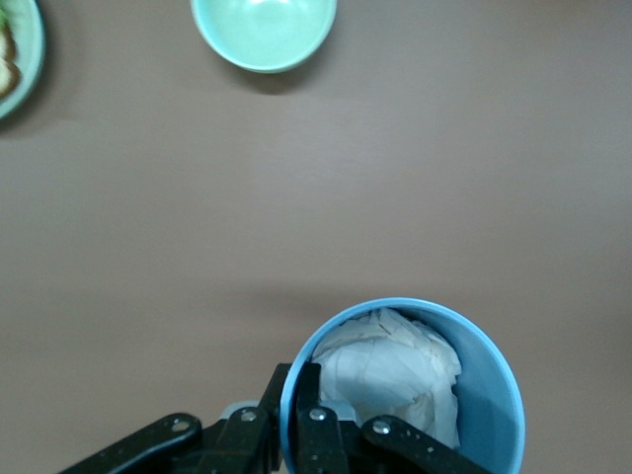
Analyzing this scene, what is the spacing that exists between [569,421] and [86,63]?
27.05 inches

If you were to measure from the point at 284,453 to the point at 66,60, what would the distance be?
0.477 m

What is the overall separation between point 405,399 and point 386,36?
1.265ft

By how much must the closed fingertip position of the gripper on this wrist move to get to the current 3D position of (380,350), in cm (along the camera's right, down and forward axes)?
(3.6, -1.6, -0.2)

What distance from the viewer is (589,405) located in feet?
1.468

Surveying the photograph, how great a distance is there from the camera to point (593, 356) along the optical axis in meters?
0.442

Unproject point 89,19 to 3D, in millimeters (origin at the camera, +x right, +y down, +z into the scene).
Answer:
(-249, -241, 412)

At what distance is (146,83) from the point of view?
16.44 inches

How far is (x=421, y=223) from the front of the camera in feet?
1.410

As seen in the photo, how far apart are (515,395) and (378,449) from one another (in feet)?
0.200

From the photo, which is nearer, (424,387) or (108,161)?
(424,387)

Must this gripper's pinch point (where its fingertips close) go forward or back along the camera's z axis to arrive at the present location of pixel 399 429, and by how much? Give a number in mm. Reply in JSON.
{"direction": "back", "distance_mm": 56}

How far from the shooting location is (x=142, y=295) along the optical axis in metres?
0.437

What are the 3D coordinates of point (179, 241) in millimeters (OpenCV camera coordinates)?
(-158, 0, 432)

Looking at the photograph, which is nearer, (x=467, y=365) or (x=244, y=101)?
(x=467, y=365)

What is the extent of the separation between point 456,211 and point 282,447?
0.361 m

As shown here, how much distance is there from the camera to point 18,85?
41.0cm

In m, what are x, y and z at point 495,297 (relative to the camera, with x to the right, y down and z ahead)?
(0.202, 0.065, 0.437)

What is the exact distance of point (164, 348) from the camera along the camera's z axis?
44.2cm

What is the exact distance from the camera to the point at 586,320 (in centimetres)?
43.9

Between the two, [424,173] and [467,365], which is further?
[424,173]

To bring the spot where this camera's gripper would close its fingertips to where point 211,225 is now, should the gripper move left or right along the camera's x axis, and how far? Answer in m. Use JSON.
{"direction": "left", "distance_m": 0.110}

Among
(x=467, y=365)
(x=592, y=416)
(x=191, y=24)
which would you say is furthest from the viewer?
(x=592, y=416)

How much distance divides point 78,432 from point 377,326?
46.4cm

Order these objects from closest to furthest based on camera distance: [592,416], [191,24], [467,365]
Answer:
[467,365]
[191,24]
[592,416]

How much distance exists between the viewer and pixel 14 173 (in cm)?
42.6

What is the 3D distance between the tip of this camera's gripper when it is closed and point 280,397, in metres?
0.033
